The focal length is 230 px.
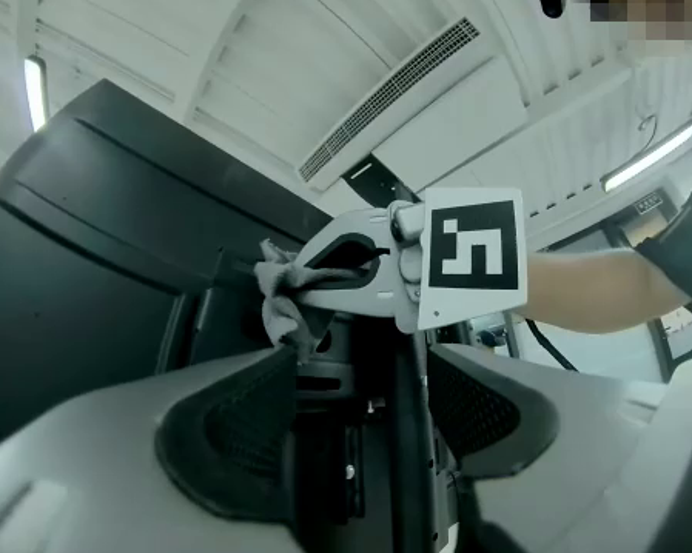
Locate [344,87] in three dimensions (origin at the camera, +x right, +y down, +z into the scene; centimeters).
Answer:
(-2.5, -115.9, 114.5)

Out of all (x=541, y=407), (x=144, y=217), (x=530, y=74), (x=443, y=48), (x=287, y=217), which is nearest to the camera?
(x=541, y=407)

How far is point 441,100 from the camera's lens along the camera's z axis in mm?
960

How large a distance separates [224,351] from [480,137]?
1607mm

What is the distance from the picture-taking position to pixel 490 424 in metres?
0.055

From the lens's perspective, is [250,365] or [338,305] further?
[338,305]

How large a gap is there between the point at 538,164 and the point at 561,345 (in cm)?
220.7

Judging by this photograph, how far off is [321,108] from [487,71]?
1038 millimetres

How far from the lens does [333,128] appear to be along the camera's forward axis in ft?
4.038

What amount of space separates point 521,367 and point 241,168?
428 mm

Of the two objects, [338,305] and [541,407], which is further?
[338,305]

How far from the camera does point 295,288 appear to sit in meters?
0.206

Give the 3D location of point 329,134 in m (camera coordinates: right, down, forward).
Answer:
(-0.116, -0.870, 1.269)

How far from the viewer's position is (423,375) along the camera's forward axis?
25.5cm

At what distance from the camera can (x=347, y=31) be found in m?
0.843

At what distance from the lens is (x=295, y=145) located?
155.7 centimetres

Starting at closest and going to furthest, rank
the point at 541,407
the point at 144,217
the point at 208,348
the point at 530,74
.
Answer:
the point at 541,407 → the point at 208,348 → the point at 144,217 → the point at 530,74

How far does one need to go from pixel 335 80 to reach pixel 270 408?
1601 mm

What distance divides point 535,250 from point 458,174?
1.975m

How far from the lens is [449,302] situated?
0.129 m

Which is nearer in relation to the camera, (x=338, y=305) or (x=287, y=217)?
(x=338, y=305)

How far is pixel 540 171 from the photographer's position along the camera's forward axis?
1670 millimetres

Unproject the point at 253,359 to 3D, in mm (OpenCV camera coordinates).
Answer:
(-32, 30, 79)
